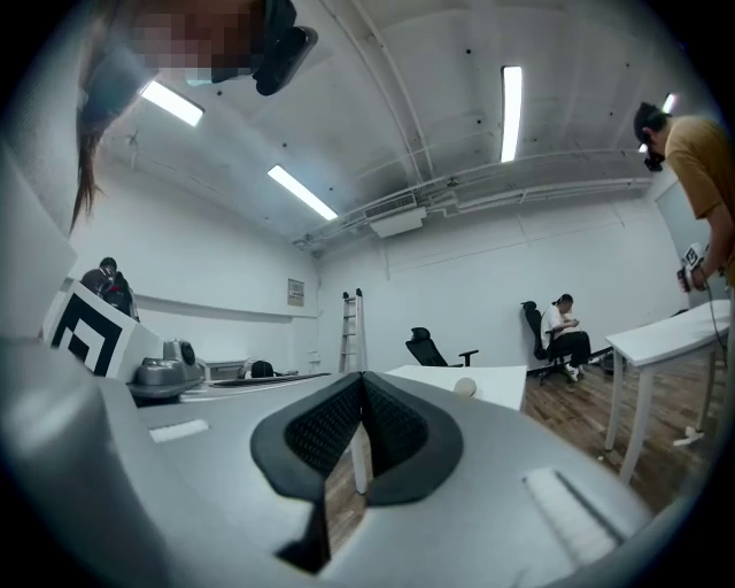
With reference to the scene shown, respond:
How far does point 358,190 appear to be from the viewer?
8.874ft

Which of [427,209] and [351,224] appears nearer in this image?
[427,209]

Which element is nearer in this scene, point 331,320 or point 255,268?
point 255,268

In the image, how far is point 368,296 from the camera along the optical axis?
130.77 inches

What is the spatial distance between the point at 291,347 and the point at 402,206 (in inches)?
123.31

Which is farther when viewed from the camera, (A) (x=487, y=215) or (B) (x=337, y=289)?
(B) (x=337, y=289)

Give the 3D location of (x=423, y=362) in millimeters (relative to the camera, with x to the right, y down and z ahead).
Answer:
(616, 781, 1686)

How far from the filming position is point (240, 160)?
1.723 m

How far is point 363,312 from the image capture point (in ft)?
10.796

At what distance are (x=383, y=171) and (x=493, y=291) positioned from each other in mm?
2517

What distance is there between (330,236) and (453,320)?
270.9 cm

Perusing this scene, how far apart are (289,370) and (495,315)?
3588mm

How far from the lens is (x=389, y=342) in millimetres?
2935

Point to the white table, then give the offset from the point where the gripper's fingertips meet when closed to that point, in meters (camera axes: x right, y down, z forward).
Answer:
(505, 380), offset (0.604, 0.338, 0.453)

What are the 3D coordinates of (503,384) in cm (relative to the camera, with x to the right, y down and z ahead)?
(56.3, 38.9, 53.6)

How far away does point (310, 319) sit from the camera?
359.0cm

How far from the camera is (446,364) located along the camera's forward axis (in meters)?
1.828

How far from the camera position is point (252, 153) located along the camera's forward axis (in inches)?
66.74
